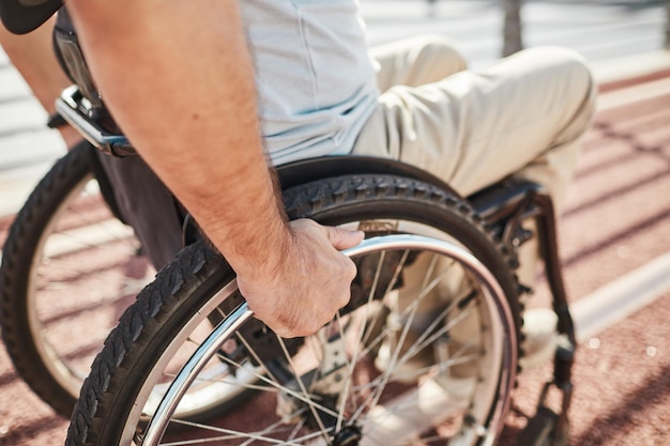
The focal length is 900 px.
What margin of depth does the beige trousers near [482, 119] have over point [284, 120]?
(A) 13cm
(B) 61cm
(C) 22cm
(D) 37cm
C
How far is point [24, 246] from where the picture was taken?
(A) 167cm
(B) 82cm
(C) 340cm
(D) 41cm
A
What depth would a depth sensor at the camera report for point [36, 243]?
(A) 169cm
(B) 647cm
(C) 86cm
(D) 330cm
A
How far away from the viewer does point [290, 116] sit?
(A) 67cm
(B) 141cm
(C) 32cm
B
